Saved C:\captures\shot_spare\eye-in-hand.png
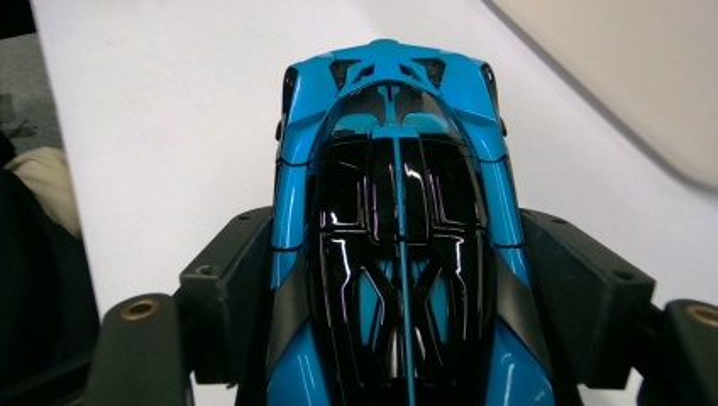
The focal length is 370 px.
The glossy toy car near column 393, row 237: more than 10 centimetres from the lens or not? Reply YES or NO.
NO
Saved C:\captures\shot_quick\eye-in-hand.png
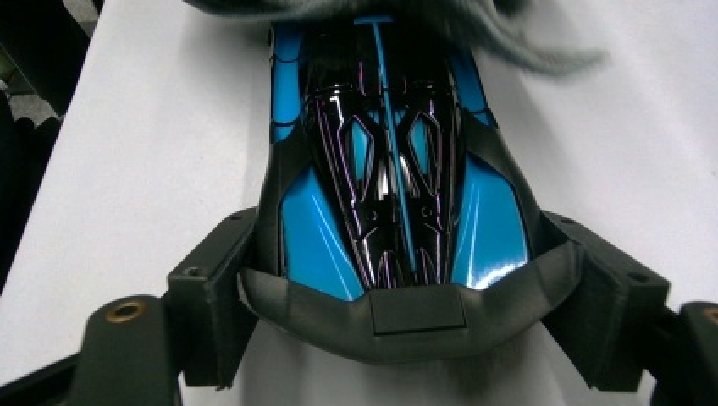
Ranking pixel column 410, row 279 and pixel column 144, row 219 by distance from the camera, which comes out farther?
pixel column 144, row 219
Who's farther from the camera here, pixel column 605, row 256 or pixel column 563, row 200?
pixel column 563, row 200
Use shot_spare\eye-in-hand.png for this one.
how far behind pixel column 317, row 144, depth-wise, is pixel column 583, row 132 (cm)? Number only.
12.6
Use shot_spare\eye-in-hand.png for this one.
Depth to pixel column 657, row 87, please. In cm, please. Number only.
23.1
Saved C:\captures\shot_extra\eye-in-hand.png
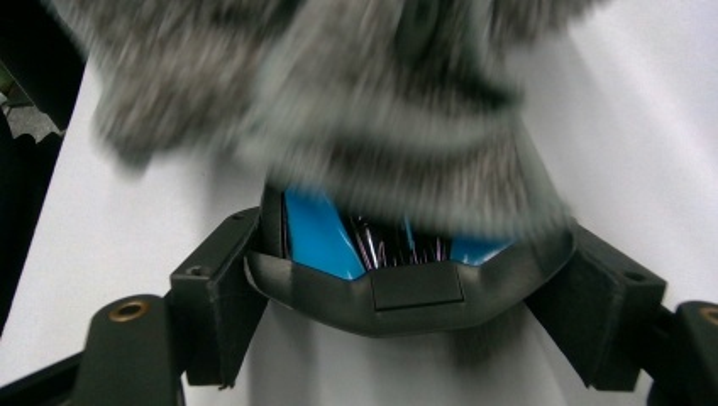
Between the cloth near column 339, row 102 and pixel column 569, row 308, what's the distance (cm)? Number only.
5.9
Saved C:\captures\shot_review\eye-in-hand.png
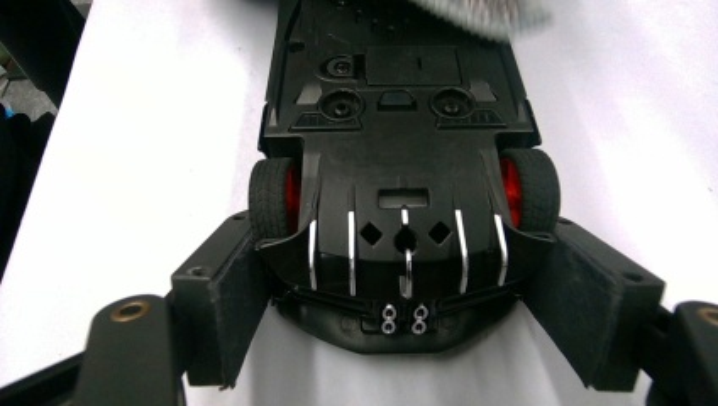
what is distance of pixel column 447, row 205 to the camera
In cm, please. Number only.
6.9
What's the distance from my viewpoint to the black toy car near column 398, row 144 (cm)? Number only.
7.6
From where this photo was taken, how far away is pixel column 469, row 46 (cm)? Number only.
9.0
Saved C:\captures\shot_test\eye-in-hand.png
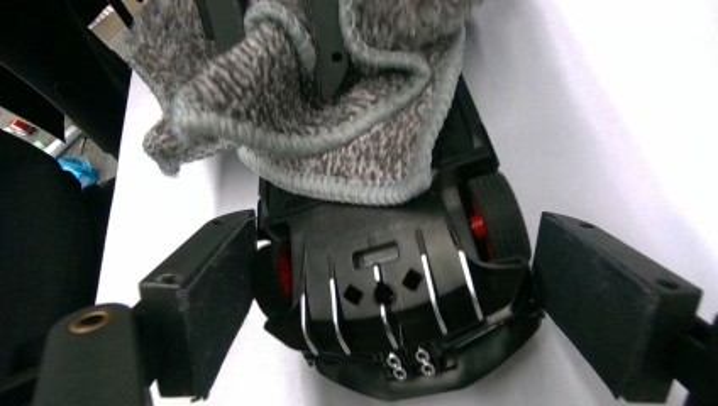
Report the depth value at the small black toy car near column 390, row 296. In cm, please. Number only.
8.5
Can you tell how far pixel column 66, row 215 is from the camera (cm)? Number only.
23.2
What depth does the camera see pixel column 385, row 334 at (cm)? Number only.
8.4
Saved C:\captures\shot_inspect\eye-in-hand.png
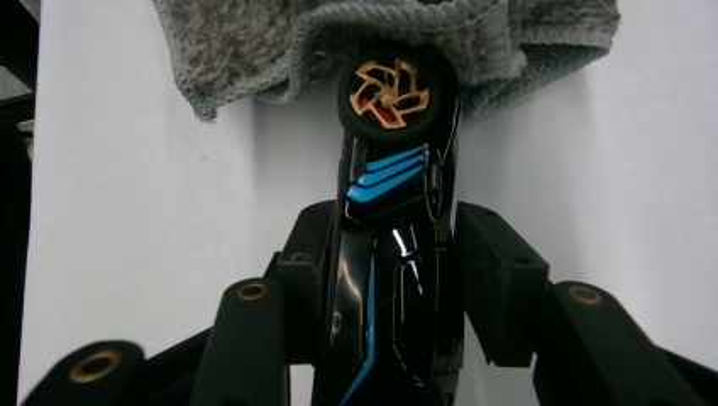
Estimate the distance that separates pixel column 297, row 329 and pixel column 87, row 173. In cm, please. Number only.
12.3
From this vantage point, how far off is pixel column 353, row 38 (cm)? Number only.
10.6
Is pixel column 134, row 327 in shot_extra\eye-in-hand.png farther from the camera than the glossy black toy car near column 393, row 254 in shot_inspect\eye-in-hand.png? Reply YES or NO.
NO
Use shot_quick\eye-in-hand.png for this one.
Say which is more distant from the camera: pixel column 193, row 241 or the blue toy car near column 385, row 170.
pixel column 193, row 241
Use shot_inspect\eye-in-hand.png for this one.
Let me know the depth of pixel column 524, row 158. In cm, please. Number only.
14.3
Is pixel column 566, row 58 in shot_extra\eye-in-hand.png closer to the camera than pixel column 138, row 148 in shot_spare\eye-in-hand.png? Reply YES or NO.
YES
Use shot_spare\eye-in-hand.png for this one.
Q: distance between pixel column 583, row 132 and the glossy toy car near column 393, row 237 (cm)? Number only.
19.3
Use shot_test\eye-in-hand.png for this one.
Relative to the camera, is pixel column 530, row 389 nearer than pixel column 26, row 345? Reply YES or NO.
YES
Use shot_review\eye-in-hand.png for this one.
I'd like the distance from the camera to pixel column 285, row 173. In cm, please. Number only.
7.6
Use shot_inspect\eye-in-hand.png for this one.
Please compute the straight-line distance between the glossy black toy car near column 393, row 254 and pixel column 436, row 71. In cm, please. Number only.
4.2
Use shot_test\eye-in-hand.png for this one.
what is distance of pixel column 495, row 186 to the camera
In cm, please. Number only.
8.2
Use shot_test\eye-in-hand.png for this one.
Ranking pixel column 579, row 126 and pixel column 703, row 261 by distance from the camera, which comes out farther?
pixel column 579, row 126
